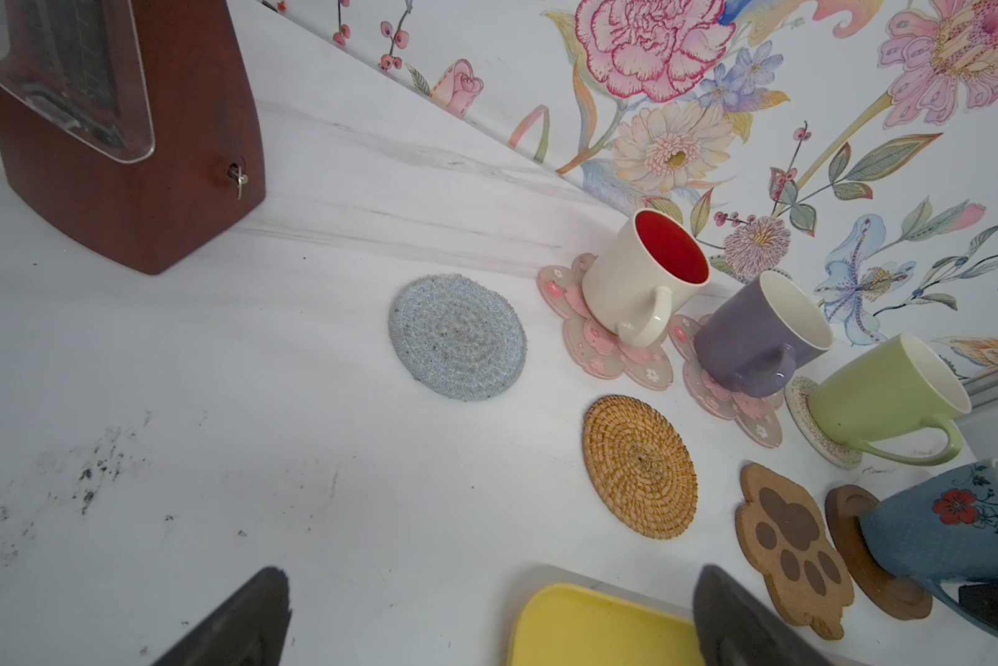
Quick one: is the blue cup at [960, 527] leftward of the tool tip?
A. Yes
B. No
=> B.
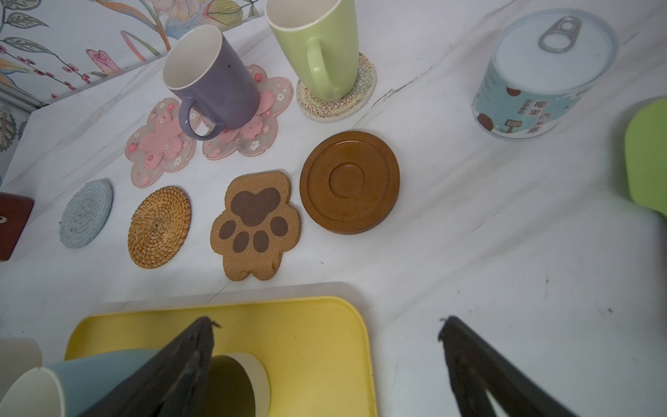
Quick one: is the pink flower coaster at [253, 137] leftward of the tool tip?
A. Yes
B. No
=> A.
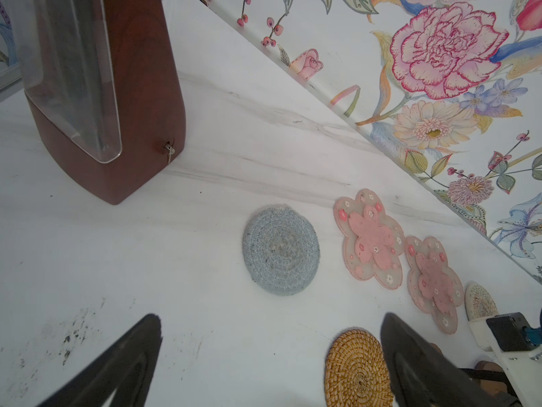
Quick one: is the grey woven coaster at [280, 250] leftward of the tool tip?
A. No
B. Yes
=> A.
